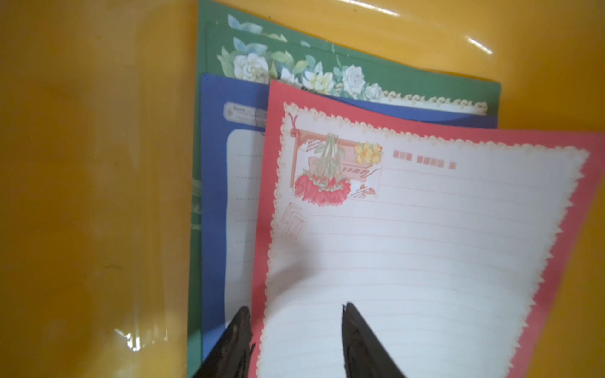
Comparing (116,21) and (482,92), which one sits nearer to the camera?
(116,21)

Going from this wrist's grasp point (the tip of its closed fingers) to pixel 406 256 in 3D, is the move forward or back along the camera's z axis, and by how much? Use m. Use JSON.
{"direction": "forward", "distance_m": 0.020}

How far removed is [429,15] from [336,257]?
12.2 cm

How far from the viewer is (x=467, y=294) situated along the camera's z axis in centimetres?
12.1

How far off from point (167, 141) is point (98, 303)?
0.072 meters

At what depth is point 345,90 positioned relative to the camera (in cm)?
10.3

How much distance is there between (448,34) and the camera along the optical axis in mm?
111

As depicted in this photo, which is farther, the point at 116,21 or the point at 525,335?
the point at 525,335

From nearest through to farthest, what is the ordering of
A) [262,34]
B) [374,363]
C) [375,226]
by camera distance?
[374,363]
[262,34]
[375,226]

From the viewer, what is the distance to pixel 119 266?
0.092 metres

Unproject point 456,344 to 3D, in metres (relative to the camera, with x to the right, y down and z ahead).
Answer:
(0.095, 0.084, 0.126)

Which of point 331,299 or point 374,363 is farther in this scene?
point 331,299

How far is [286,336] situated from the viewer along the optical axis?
0.107 m

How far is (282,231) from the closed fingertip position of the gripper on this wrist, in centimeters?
3.5

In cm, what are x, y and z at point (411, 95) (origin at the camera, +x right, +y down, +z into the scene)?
(6.0, -4.8, 11.1)

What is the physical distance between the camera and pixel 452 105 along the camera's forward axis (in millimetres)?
117

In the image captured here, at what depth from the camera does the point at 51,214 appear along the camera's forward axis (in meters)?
0.080

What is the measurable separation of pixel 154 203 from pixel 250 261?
4.9 centimetres

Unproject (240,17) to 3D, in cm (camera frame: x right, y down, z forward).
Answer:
(-2.3, -6.8, 8.7)

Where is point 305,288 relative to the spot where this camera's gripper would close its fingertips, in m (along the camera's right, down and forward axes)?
(0.004, -0.007, 0.010)

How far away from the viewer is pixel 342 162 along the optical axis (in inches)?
3.99

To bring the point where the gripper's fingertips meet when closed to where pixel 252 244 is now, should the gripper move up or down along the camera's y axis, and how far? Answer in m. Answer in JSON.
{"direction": "up", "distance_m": 0.028}

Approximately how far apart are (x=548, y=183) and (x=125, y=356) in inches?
8.63

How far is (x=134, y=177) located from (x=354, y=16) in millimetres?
120

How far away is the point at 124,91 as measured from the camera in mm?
83

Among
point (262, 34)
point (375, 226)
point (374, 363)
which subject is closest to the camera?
point (374, 363)

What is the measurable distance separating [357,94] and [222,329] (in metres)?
0.128
